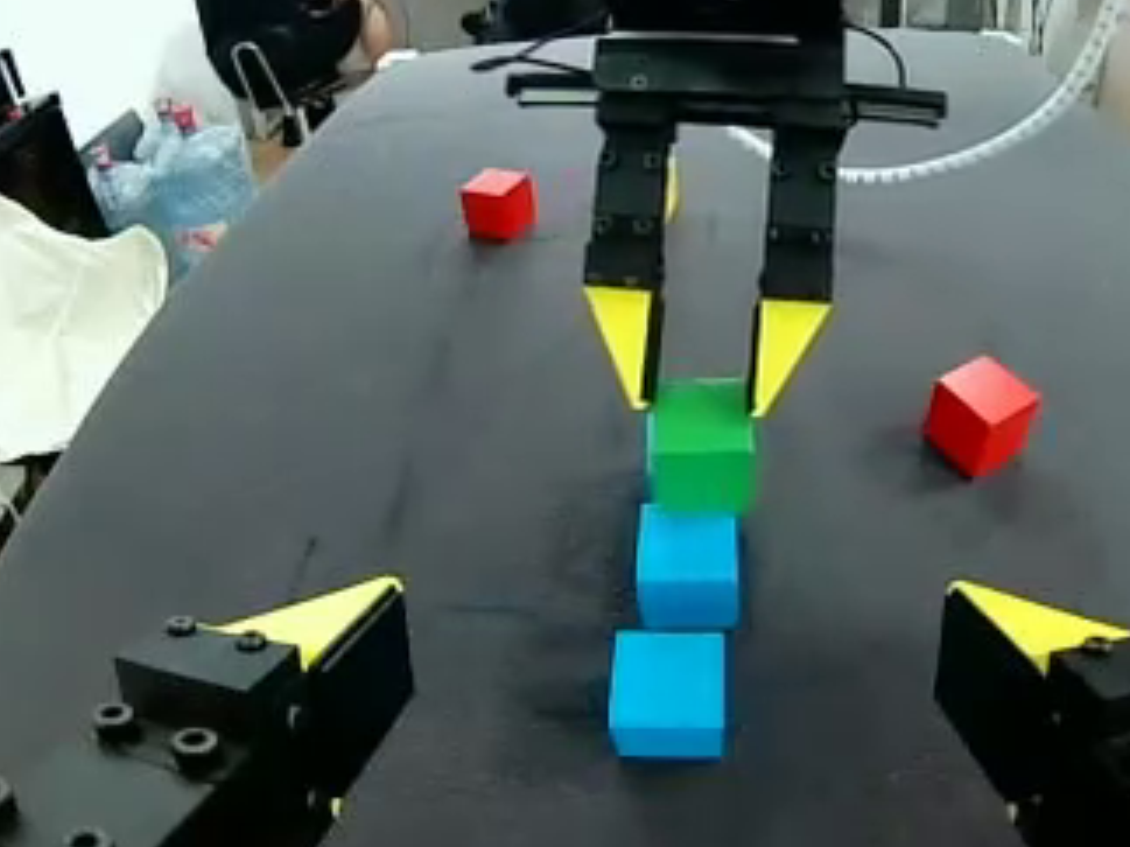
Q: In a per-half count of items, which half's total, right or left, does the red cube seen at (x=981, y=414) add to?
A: right
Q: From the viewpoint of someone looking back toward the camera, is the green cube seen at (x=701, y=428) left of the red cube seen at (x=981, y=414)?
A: no
